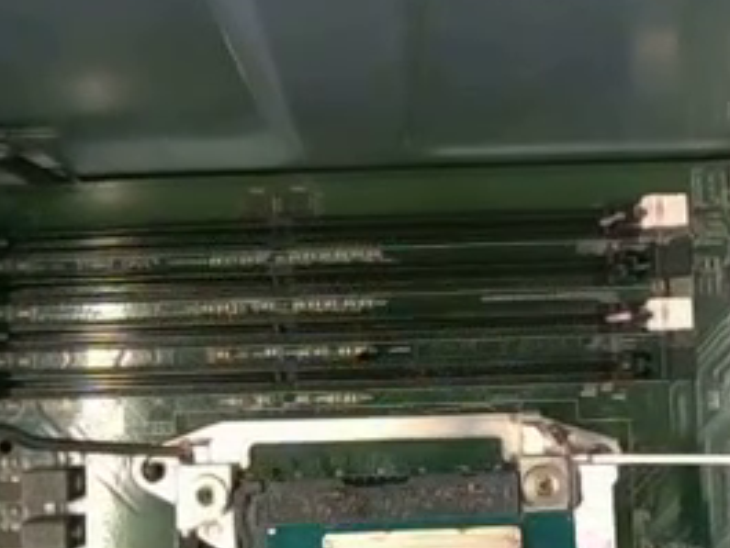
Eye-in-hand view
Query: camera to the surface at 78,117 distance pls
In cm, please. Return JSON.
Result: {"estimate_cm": 20.5}
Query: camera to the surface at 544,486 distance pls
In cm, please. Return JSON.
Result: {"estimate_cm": 22.4}
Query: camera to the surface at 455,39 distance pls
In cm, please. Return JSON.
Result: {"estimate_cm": 15.8}
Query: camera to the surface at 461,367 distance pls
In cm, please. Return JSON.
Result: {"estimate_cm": 23.2}
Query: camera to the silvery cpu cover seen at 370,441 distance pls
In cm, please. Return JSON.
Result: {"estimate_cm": 23.0}
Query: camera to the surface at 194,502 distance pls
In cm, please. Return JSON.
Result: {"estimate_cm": 22.7}
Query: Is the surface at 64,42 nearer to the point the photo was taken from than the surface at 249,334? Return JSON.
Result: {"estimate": true}
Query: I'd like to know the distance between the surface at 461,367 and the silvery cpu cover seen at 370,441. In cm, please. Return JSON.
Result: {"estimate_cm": 2.5}
